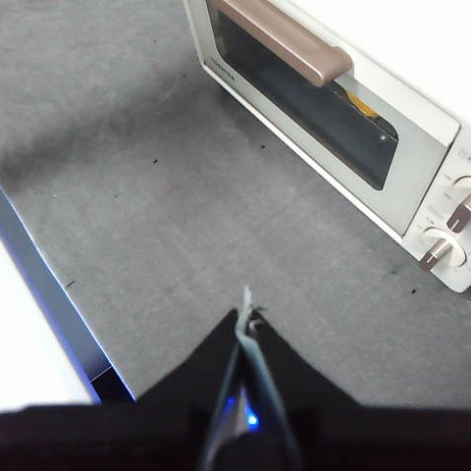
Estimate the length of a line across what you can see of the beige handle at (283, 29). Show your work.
True span: about 2.4 cm
Endpoints: (269, 48), (292, 19)
Span in pixels = sqrt((292 - 269)^2 + (48 - 19)^2) = 37 px
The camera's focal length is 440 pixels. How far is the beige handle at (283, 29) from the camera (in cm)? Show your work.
Distance = focal length * true span / span in pixels = 440 * 2.4 / 37 = 28.5 cm
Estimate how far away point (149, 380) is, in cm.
39.5
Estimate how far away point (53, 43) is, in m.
0.577
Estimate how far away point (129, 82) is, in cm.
53.8
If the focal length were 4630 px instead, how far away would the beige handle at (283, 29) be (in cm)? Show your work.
Distance = focal length * true span / span in pixels = 4630 * 2.4 / 37 = 300.3 cm
